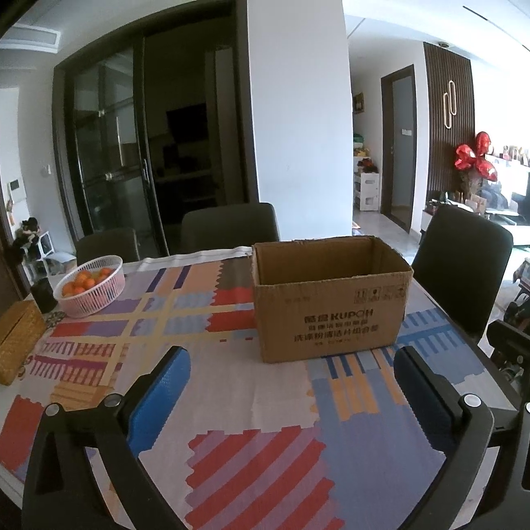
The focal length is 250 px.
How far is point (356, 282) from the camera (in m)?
0.324
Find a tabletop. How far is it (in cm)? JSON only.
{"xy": [254, 407], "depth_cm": 32.0}
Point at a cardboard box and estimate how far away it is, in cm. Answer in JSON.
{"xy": [329, 303], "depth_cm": 33.8}
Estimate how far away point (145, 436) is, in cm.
6.4
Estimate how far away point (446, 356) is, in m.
0.366
